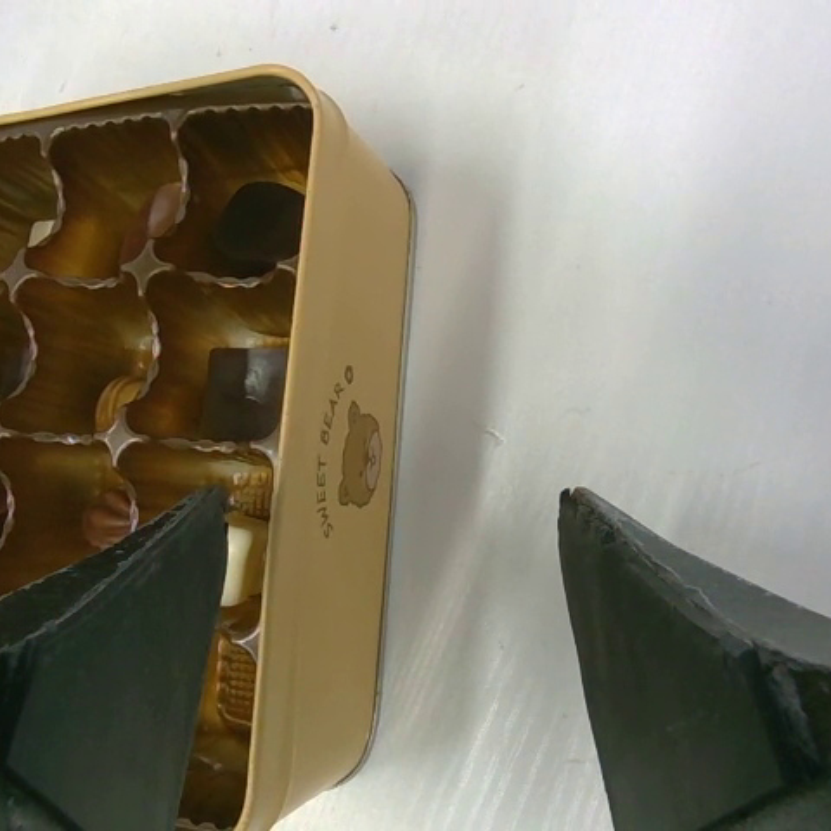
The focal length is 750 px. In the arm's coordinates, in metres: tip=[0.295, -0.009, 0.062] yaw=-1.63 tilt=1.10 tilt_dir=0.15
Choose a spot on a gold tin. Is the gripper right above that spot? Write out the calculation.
Gold tin: at (32, 298)
Where the gripper would land: (469, 514)
Offset right in the picture ≈ -0.112 m
Offset up in the picture ≈ 0.058 m
Picture right, in the arm's axes = (cos(yaw), sin(yaw)) = (cos(-1.63), sin(-1.63)) = (-0.059, -0.998)
Picture up, in the arm's axes = (-sin(yaw), cos(yaw)) = (0.998, -0.059)
Move = offset right * picture right + offset up * picture up = -0.112 * (-0.059, -0.998) + 0.058 * (0.998, -0.059) = (0.064, 0.108) m
Target = tip + move = (0.295, -0.009) + (0.064, 0.108) = (0.359, 0.099) m
Distance to move = sqrt(0.064^2 + 0.108^2) = 0.126 m
Lined up (within 0.02 m)? 0.126 >= 0.02, so no
